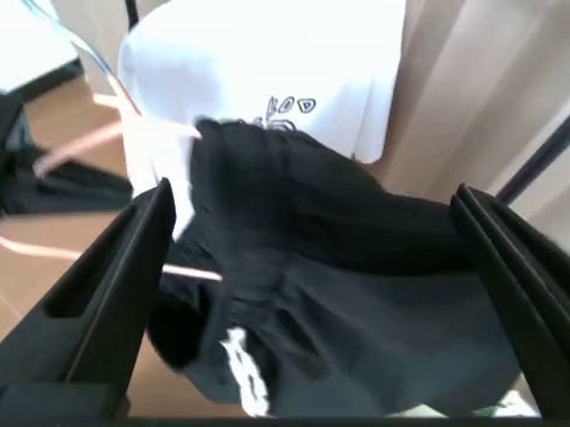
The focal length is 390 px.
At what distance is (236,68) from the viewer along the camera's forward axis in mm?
540

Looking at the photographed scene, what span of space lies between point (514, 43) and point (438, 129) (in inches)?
8.50

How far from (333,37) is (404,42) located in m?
0.17

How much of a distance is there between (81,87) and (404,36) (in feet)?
5.88

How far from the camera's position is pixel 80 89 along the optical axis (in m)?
1.90

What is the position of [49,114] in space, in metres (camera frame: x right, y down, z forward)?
(-1.097, -0.462, 1.770)

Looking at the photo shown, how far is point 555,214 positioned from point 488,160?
192 mm

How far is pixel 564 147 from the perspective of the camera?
0.38 meters

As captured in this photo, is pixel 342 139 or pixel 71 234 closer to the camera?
pixel 342 139

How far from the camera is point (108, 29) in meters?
1.43

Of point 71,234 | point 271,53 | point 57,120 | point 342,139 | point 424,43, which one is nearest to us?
point 271,53

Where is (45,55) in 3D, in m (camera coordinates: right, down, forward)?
(-1.042, -0.691, 1.654)

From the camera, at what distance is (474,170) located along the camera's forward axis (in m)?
0.78

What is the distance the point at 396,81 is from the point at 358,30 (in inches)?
6.90

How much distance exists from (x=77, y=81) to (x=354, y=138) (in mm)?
1715

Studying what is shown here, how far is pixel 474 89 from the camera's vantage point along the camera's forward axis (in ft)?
2.28

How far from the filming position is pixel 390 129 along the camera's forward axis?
2.585 ft

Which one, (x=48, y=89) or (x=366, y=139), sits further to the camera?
(x=48, y=89)

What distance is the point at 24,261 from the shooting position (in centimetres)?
132.3

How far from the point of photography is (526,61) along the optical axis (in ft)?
1.96

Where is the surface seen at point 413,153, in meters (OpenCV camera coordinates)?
(0.280, -0.131, 0.834)

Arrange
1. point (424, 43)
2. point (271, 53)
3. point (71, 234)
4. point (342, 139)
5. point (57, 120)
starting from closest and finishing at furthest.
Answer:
point (271, 53), point (424, 43), point (342, 139), point (71, 234), point (57, 120)

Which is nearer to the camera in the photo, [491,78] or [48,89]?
[491,78]
